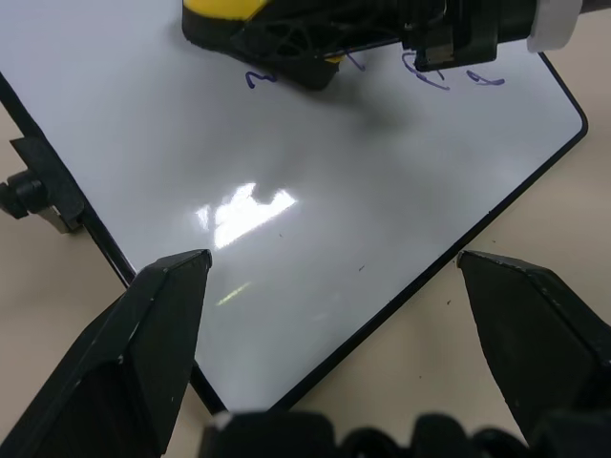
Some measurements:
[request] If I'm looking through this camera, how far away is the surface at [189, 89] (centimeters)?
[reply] About 15.4 centimeters.
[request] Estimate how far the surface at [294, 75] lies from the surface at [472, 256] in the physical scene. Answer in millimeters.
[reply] They're about 115 millimeters apart.
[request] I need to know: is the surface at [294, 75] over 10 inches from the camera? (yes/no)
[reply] No
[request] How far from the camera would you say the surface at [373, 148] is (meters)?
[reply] I'd estimate 0.180 meters.
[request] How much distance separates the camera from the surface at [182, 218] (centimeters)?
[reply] 14.0 centimeters.
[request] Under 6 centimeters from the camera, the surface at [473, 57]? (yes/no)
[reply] No
